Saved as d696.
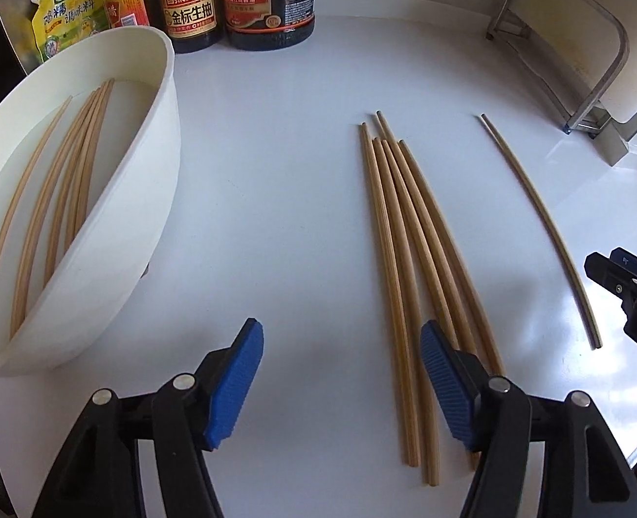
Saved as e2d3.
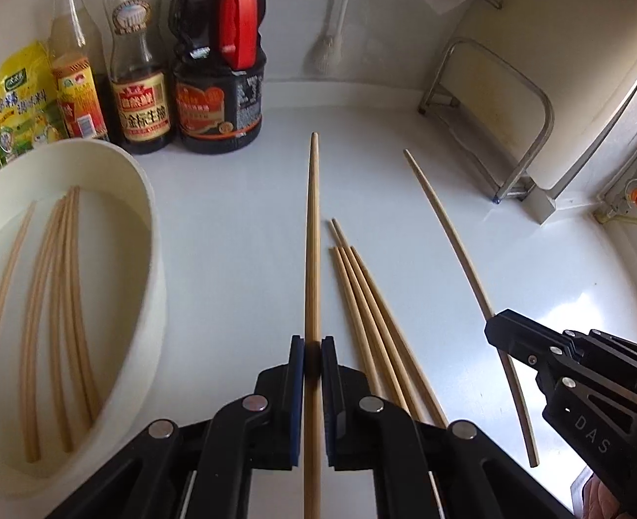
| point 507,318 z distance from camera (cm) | 14.1 |
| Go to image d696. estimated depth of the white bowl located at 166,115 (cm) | 12.6 |
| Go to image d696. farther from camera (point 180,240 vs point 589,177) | point 589,177 |
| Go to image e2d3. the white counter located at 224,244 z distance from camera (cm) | 25.2 |
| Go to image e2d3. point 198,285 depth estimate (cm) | 22.8 |
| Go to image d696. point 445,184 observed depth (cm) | 20.1 |
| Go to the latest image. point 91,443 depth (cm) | 8.9 |
